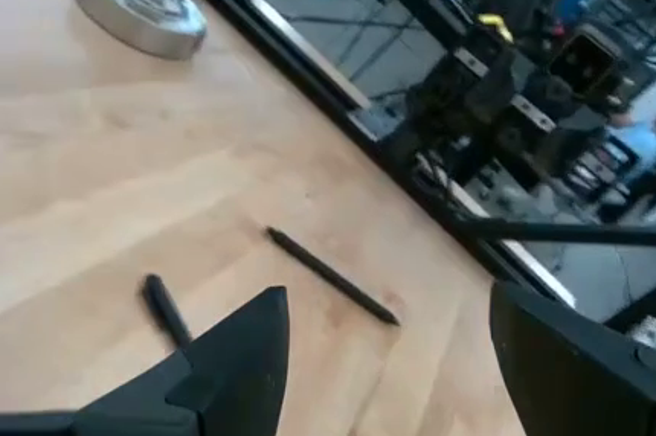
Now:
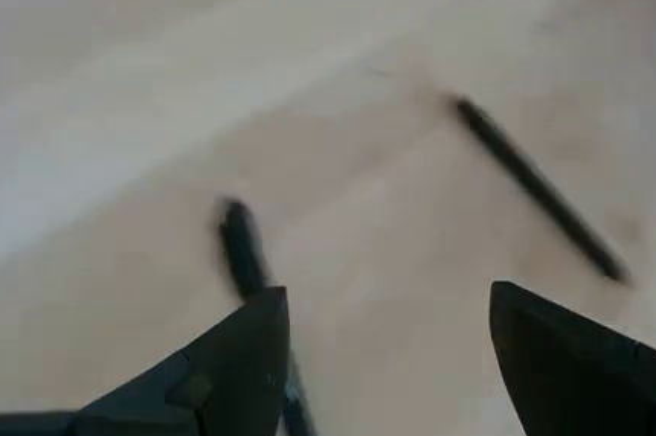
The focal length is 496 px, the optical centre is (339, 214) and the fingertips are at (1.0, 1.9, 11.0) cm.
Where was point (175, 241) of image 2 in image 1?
[117, 298]
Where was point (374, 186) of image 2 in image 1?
[231, 272]
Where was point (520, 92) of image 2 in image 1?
[302, 226]
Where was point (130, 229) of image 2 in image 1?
[88, 291]
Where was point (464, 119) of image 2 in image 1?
[274, 240]
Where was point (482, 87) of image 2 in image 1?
[279, 223]
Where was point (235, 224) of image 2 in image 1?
[154, 288]
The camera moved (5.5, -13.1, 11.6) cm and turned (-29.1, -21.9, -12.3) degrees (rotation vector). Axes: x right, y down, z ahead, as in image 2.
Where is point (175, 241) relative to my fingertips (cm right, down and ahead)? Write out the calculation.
In image 1: (117, 298)
Lens distortion: small
Without the rotation = (117, 298) rotated by (29.1, 21.9, 12.3) degrees = (331, 12)
Disparity in y = 12 - 241 = -229 px
Pixels from centre = 12 - 214 = -202 px
Depth = (focal length * move down - pixels from centre * move ahead) / disparity = (496 * (-13.1) - (-202) * 11.6) / (-229) = (-6497.6 - (-2343.2)) / (-229) = -4154.4 / (-229) = 18.1 cm
Right of the camera = (x - centre x) * depth / focal length = (175 - 339) * 18.1 / 496 = -6.0 cm
Down from the camera = (y - centre y) * depth / focal length = (241 - 214) * 18.1 / 496 = 1.0 cm
From the fingertips = (right, down, depth) - fingertips = (-6.0, 1.0, 18.1) - (1.0, 1.9, 11.0) = (-7.0, -0.9, 7.1) cm
Between the fingers? no
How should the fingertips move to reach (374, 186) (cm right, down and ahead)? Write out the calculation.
In image 1: (231, 272)
Lens distortion: small
Without the rotation = (231, 272) rotated by (29.1, 21.9, 12.3) degrees = (444, 4)
Disparity in y = 4 - 186 = -182 px
Pixels from centre = 4 - 214 = -210 px
Depth = (focal length * move down - pixels from centre * move ahead) / disparity = (496 * (-13.1) - (-210) * 11.6) / (-182) = (-6497.6 - (-2436)) / (-182) = -4061.6 / (-182) = 22.3 cm
Right of the camera = (x - centre x) * depth / focal length = (374 - 339) * 22.3 / 496 = 1.6 cm
Down from the camera = (y - centre y) * depth / focal length = (186 - 214) * 22.3 / 496 = -1.3 cm
From the fingertips = (right, down, depth) - fingertips = (1.6, -1.3, 22.3) - (1.0, 1.9, 11.0) = (0.6, -3.2, 11.3) cm
Between the fingers? no
